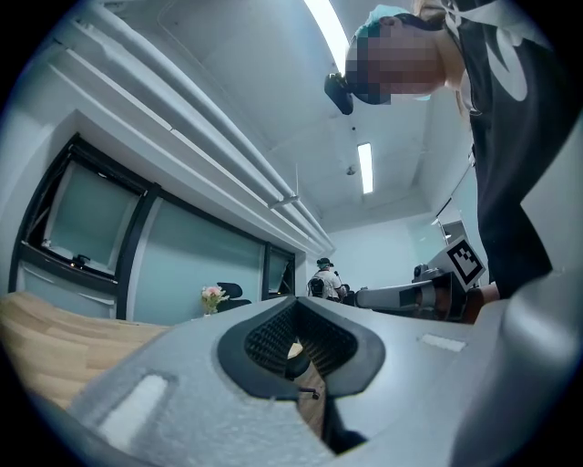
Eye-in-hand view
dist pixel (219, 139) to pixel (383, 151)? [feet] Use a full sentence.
Pixel (219, 139) and pixel (383, 151) sit about 9.3 feet from each other.
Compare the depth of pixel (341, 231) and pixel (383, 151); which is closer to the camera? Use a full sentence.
Checking pixel (341, 231) against pixel (383, 151), the one with less depth is pixel (383, 151).
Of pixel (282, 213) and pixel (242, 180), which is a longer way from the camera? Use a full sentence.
From the camera's viewpoint, the farther of pixel (282, 213) and pixel (242, 180) is pixel (282, 213).
